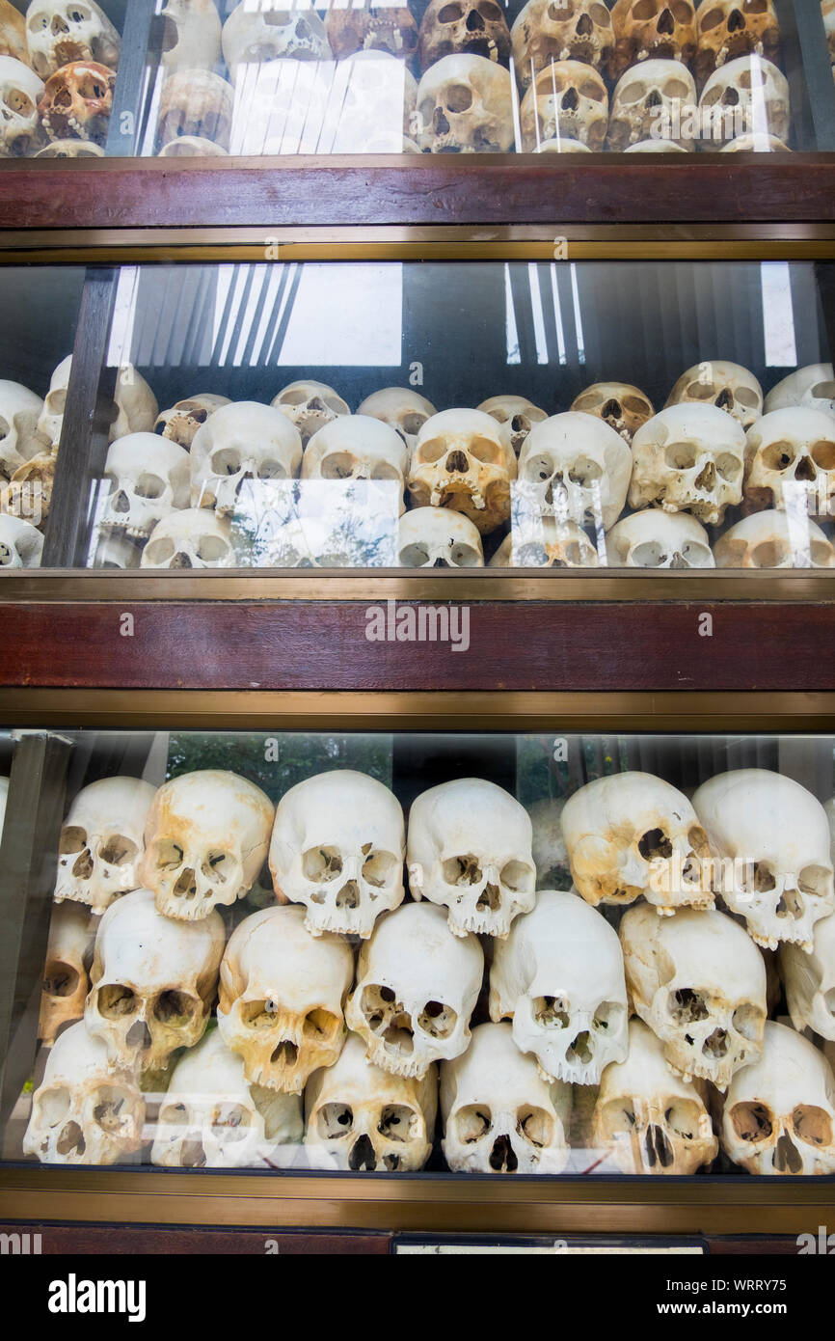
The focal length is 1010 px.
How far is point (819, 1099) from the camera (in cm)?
90.5
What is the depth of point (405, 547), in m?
1.01
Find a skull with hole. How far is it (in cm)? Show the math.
Location: (562, 989)
Opposite edges: (545, 889), (579, 1083)
Apparent size = sqrt((579 - 545)^2 + (1083 - 889)^2) = 197 px
True size ≈ 18.1 cm
Depth = focal length * true size / apparent size = 1010 * 18.1 / 197 = 92.8 cm
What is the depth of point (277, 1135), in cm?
91.5
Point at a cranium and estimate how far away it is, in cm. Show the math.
Location: (282, 998)
Opposite edges: (282, 908), (285, 1093)
Apparent size = sqrt((285 - 282)^2 + (1093 - 908)^2) = 185 px
True size ≈ 16.9 cm
Depth = focal length * true size / apparent size = 1010 * 16.9 / 185 = 92.3 cm
